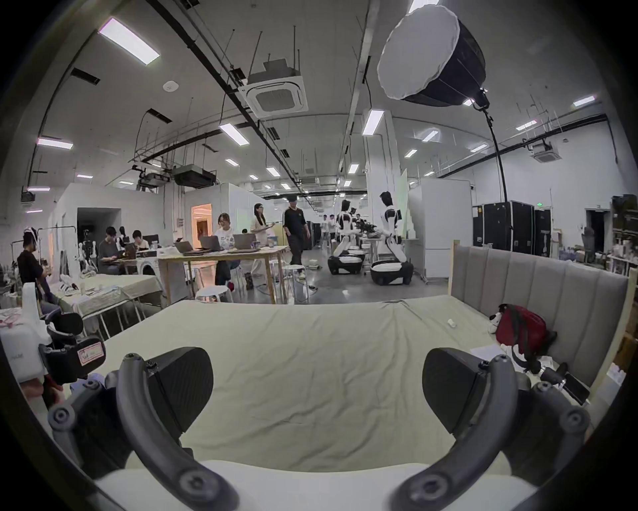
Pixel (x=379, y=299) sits 240 cm from the camera.
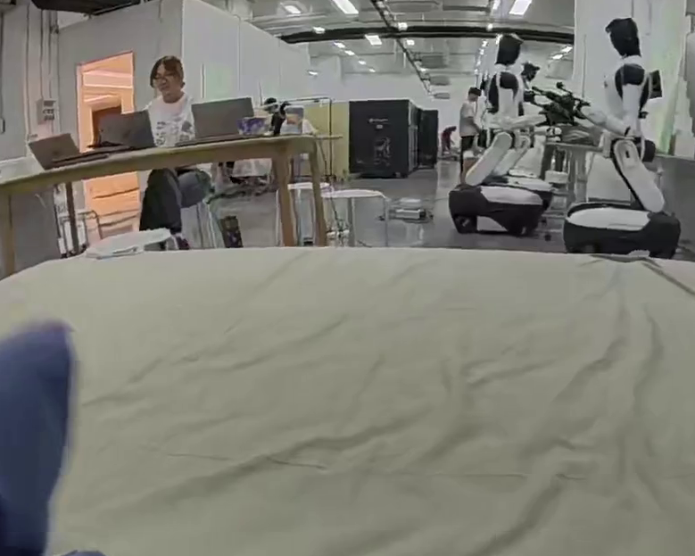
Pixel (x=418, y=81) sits 820 cm from the camera.
